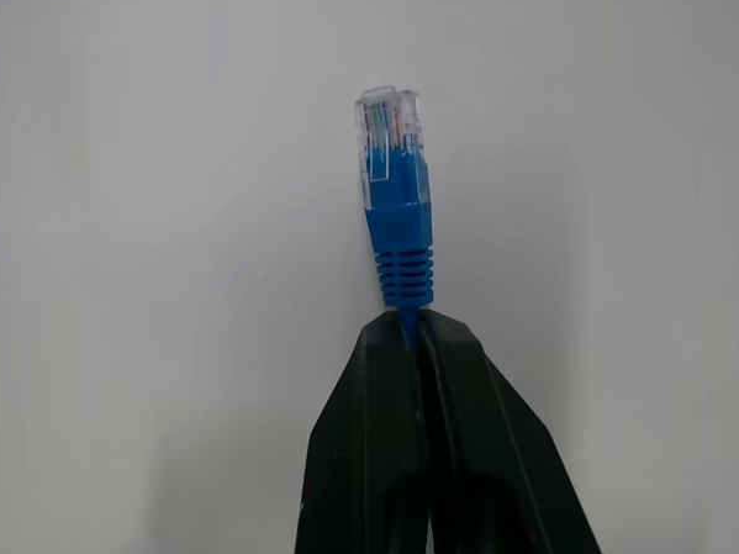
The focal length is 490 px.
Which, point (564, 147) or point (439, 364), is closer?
point (439, 364)

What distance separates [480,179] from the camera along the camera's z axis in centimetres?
10.9

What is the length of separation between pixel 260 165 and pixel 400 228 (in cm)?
3.7

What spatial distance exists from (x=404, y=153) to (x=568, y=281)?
5.1cm

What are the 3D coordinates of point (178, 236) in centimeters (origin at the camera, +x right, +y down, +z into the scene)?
(-4.2, -0.9, 10.7)

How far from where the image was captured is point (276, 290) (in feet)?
0.354

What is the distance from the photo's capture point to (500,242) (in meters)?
0.110

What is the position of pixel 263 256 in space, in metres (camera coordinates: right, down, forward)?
(-0.023, -0.005, 0.108)

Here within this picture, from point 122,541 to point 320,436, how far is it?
7.8 cm

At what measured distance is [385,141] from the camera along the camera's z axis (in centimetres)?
9.4

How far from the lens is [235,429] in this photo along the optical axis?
0.109 meters

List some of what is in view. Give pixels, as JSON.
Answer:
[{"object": "blue cable", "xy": [397, 238]}]

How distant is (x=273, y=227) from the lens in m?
0.107

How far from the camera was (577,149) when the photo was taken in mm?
112

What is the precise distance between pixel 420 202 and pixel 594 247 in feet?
0.161

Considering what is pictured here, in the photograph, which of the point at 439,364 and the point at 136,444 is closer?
the point at 439,364

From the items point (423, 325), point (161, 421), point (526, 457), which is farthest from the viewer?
point (161, 421)

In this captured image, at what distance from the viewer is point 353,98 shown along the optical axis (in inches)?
4.17
